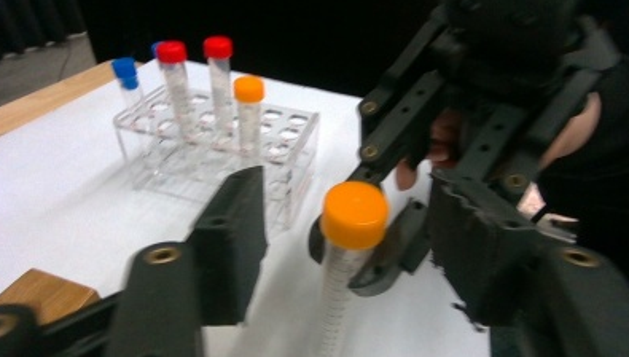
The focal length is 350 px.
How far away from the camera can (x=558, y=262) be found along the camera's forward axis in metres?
0.062

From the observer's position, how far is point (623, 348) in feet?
0.147

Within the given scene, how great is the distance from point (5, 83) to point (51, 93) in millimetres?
1714

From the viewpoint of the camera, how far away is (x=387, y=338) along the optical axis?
0.752 ft

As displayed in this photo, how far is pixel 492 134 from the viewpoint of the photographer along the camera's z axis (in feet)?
0.423

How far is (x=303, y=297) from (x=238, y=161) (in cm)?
11.3

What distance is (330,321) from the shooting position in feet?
0.486

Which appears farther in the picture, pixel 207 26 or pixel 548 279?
pixel 207 26

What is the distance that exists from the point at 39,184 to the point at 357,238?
340 mm

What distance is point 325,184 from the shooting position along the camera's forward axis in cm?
34.9

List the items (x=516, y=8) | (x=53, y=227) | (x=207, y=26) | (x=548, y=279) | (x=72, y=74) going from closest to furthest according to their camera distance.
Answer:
(x=548, y=279) → (x=516, y=8) → (x=53, y=227) → (x=207, y=26) → (x=72, y=74)

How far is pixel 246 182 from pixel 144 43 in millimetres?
1444

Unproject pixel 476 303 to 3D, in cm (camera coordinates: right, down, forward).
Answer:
(3.5, 2.7, 7.4)

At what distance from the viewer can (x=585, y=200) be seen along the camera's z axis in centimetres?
23.3

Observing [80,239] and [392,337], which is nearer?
[392,337]

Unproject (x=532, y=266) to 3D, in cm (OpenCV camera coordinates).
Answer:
(4.3, 1.8, 6.8)

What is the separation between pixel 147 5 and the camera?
117.0cm
